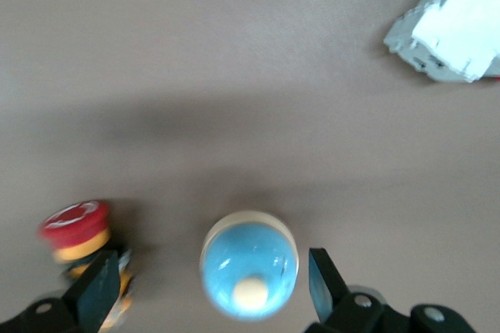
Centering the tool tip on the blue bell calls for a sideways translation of 19 millimetres right.
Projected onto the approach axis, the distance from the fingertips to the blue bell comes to 18 millimetres.
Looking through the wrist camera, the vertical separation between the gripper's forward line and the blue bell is 15 millimetres down.
